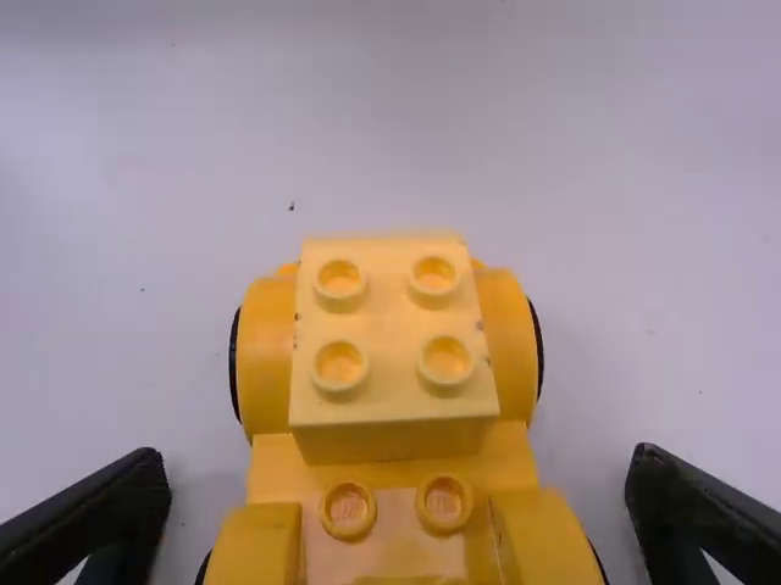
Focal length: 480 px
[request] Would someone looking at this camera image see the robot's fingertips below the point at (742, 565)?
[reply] No.
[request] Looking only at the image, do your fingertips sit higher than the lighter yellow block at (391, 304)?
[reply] No.
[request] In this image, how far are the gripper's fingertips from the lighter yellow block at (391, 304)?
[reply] I'd put it at 1.5 in.
